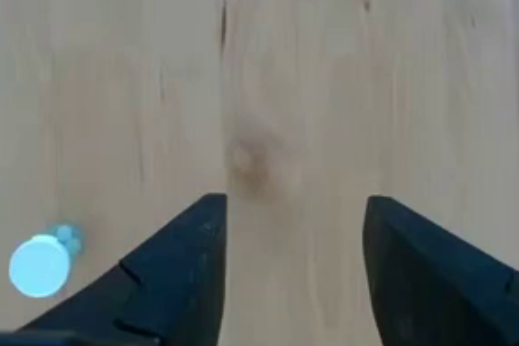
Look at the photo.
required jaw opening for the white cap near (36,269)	1 inch.
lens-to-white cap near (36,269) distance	10 inches.
